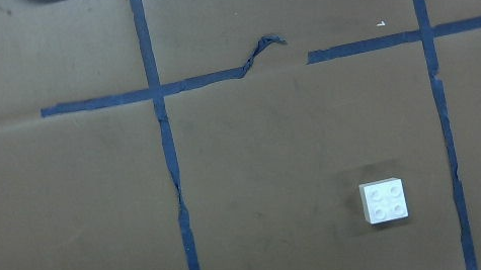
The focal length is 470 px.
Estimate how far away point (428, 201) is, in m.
0.411
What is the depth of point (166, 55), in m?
0.407
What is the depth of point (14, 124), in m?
0.409
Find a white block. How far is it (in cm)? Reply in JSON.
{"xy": [384, 200], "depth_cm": 39.0}
